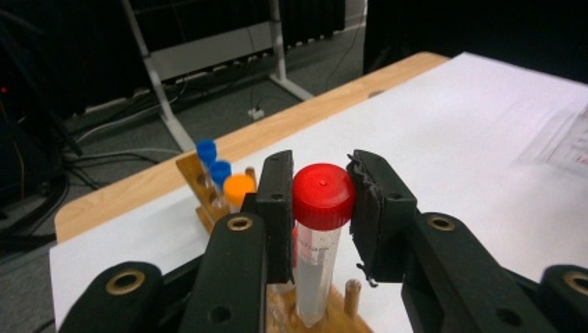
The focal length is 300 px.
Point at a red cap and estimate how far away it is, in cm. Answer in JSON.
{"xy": [323, 200], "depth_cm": 8.7}
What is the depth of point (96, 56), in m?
1.729
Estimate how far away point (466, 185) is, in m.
0.360
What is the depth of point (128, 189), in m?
0.422
